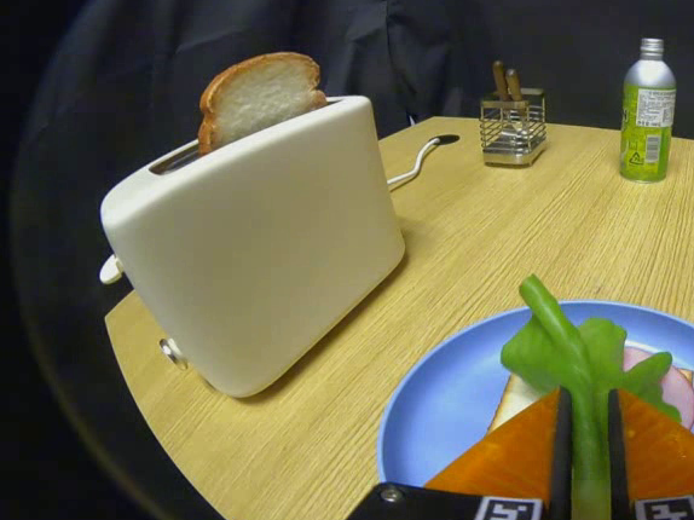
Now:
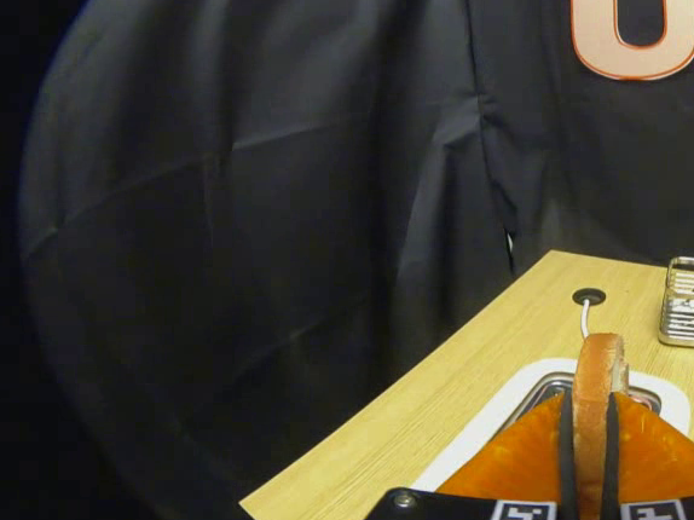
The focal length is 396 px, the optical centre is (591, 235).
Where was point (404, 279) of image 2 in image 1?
hidden
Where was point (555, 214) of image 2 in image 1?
[457, 99]
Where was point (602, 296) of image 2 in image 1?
[455, 139]
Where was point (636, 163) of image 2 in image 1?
[514, 41]
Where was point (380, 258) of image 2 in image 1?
hidden
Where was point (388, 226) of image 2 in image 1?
hidden
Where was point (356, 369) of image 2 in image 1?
hidden
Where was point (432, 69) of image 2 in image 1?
out of view
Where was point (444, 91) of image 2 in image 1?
out of view
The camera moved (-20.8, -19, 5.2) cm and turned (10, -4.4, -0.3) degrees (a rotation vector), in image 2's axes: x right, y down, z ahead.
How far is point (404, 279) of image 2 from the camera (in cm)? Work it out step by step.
In image 1: hidden, so can't triangulate
Depth by eye ≈ 81.1 cm
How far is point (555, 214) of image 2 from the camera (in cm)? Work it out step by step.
In image 1: (457, 99)
Lens distortion: too large to triangulate
Depth by eye ≈ 103.6 cm
